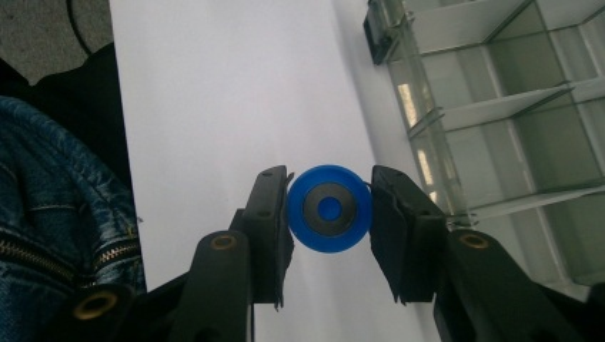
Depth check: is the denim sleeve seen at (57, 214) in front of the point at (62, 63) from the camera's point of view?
yes
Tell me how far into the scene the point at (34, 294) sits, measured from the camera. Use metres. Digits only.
0.157
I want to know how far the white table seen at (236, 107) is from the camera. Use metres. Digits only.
0.179
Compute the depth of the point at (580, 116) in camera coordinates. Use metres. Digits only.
0.139
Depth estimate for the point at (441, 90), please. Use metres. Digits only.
0.183
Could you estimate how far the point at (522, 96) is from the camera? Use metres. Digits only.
0.139
